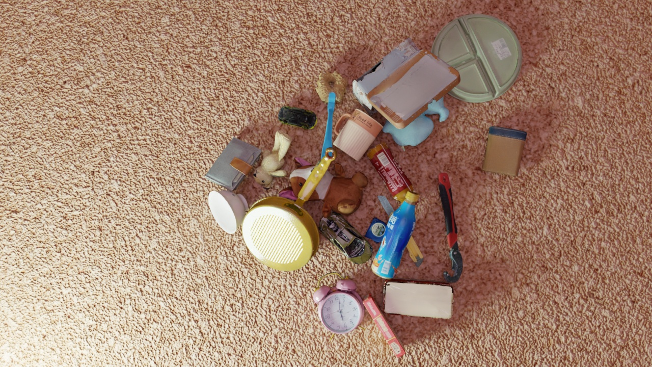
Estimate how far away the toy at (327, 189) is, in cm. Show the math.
Edge pixels: (287, 188), (365, 187)
True size ≈ 19.2 cm
Size in the image = √((365 − 287)² + (188 − 187)²) = 78 px
Focal length ≈ 470 px
Distance from the camera = focal length × true size / size in the image = 470 × 19.2 / 78 = 115.7 cm
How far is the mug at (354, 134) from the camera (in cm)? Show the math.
Edge pixels: (367, 114), (342, 151)
True size ≈ 11.3 cm
Size in the image = √((367 − 342)² + (151 − 114)²) = 45 px
Distance from the camera = focal length × true size / size in the image = 470 × 11.3 / 45 = 118.0 cm
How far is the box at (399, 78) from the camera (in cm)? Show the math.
Edge pixels: (370, 109), (436, 57)
True size ≈ 19.8 cm
Size in the image = √((436 − 370)² + (109 − 57)²) = 84 px
Distance from the camera = focal length × true size / size in the image = 470 × 19.8 / 84 = 110.8 cm
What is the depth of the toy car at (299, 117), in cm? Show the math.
Edge pixels: (278, 112), (316, 122)
True size ≈ 10.1 cm
Size in the image = √((316 − 278)² + (122 − 112)²) = 39 px
Distance from the camera = focal length × true size / size in the image = 470 × 10.1 / 39 = 121.7 cm
